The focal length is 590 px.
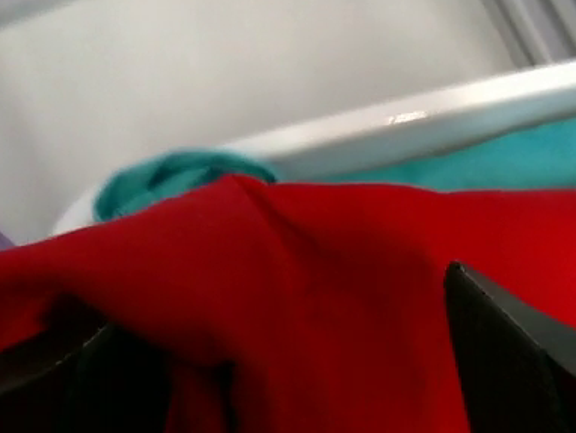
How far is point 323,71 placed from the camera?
416 mm

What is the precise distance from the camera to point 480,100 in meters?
0.23

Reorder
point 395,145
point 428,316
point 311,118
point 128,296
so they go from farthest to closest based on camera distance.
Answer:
point 311,118, point 395,145, point 428,316, point 128,296

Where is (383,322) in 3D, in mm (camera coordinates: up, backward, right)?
(-28, -154, 25)

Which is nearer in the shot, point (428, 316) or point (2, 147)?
point (428, 316)

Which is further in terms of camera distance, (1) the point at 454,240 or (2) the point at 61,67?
(2) the point at 61,67

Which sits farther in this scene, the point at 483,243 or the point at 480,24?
the point at 480,24

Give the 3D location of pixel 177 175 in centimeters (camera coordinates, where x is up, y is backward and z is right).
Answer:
(1.3, -18.2, -3.4)

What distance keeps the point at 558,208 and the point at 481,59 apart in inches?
10.56

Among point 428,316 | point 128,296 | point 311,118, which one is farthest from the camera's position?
point 311,118

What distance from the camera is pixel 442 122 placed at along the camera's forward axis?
23.4 centimetres

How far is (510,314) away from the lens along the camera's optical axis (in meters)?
0.10

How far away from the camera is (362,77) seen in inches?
16.26

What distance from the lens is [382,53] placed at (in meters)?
0.42

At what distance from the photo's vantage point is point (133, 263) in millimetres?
109

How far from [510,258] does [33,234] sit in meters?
0.33

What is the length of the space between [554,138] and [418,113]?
5.7 cm

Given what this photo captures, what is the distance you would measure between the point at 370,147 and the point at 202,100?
20.9 cm

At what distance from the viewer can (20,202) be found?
40.6cm

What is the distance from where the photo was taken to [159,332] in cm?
11.1

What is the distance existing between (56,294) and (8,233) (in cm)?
32.9

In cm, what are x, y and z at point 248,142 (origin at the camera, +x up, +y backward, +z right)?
(2.9, -23.1, -1.5)

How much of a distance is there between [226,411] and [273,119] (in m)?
0.30
